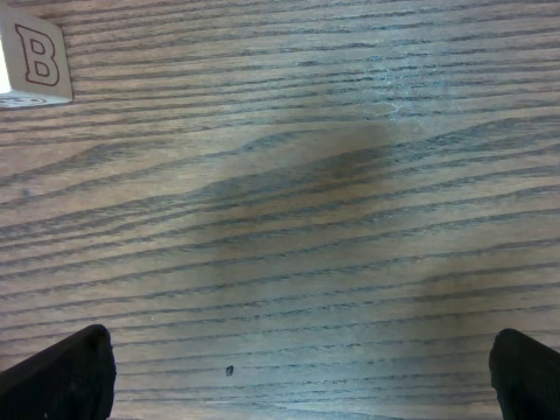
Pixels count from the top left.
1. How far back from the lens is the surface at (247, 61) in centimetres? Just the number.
14.6
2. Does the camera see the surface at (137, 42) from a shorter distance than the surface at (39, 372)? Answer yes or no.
No
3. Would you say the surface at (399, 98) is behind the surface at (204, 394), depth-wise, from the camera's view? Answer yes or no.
No
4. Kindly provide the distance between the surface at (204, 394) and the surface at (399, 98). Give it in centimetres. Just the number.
15.3
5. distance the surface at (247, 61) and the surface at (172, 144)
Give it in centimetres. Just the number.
4.5
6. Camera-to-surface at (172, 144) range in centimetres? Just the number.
15.7
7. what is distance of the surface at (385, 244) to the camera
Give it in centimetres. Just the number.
14.9
